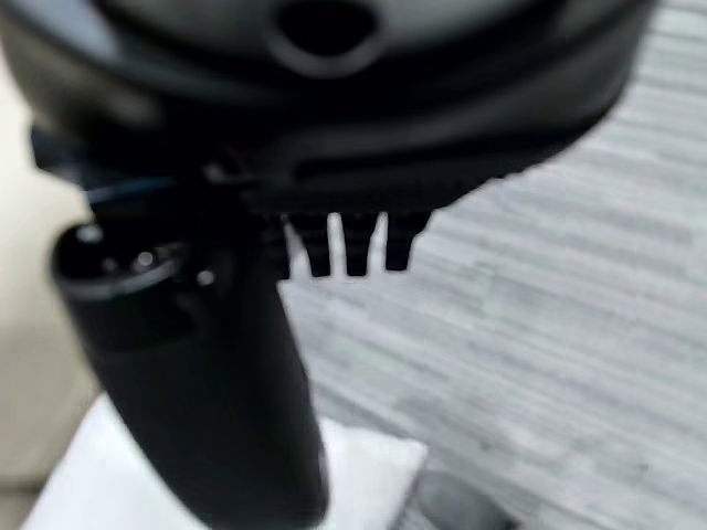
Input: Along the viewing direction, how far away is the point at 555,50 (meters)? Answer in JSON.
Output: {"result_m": 0.044}
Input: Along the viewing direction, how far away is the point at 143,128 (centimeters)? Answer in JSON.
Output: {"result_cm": 4.9}
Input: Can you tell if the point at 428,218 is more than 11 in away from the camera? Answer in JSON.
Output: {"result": false}
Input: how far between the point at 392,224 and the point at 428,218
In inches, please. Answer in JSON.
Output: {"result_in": 0.6}
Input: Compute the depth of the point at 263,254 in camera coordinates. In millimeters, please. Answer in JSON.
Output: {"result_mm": 64}
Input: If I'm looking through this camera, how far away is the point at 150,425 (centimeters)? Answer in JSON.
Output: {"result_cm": 6.2}
